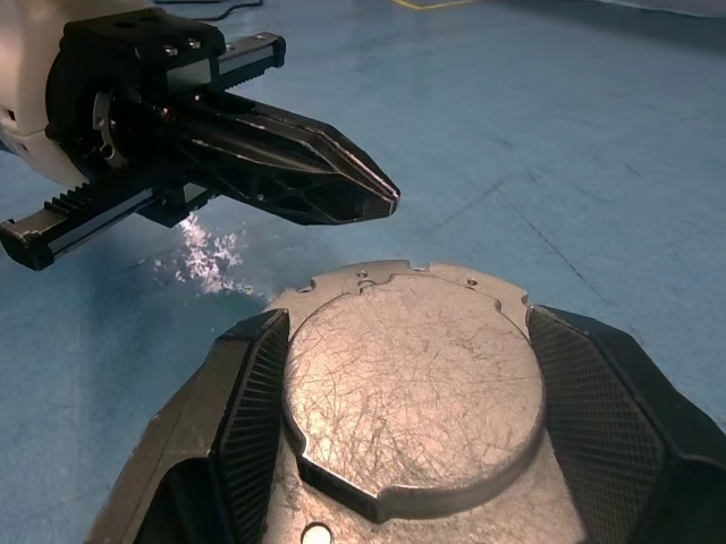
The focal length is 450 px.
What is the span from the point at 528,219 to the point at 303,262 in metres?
0.107

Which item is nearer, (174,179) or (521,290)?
(521,290)

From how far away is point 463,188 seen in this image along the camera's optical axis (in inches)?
9.27

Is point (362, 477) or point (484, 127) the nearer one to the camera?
point (362, 477)

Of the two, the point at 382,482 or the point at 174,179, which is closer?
the point at 382,482

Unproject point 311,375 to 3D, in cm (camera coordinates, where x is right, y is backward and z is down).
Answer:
(-1.0, -9.2, 2.1)

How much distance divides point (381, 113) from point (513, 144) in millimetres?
99

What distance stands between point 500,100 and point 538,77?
2.48 inches

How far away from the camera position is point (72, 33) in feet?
0.395

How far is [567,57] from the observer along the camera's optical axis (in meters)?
0.402

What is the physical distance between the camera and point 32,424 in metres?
0.142

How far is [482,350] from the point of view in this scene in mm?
96

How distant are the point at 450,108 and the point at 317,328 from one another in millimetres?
267

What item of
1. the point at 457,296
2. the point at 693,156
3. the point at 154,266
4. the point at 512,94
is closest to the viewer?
the point at 457,296

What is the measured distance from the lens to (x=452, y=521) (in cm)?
7.4

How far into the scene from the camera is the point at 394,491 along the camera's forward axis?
0.243ft

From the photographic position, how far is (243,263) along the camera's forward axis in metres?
0.199

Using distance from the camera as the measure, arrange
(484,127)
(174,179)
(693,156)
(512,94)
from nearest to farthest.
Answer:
(174,179)
(693,156)
(484,127)
(512,94)

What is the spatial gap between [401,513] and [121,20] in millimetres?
147

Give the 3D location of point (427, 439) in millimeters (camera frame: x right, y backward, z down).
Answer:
(12, -81, 30)

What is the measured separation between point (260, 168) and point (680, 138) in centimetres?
27.0

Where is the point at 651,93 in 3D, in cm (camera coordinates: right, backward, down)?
(21.6, -32.6, -13.3)

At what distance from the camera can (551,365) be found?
91 millimetres
